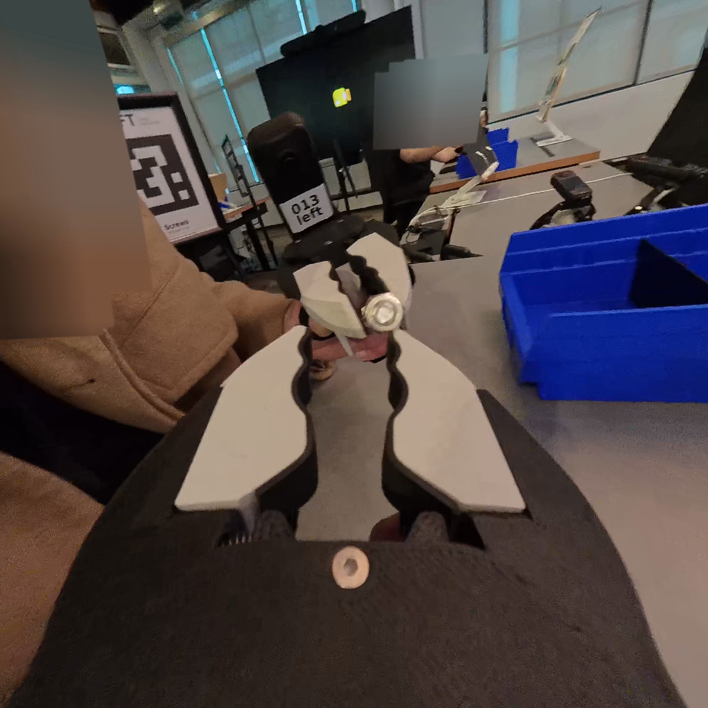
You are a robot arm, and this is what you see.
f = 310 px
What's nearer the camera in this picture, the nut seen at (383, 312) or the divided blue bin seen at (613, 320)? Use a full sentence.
Weighing the nut seen at (383, 312) against the divided blue bin seen at (613, 320) for camera distance, the nearer is the nut.
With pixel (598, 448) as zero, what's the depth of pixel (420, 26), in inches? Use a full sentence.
Depth-wise, pixel (420, 26) exceeds pixel (598, 448) by 135.8 inches.
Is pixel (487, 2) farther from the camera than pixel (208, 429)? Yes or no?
yes
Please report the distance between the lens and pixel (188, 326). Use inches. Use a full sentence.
As far as I can tell, pixel (188, 326) is 10.7 inches from the camera.
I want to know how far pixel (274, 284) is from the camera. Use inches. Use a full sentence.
The camera is separated from pixel (274, 284) by 121.5 inches.
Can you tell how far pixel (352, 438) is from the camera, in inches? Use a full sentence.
In camera coordinates, pixel (352, 438) has a depth of 12.5 inches.
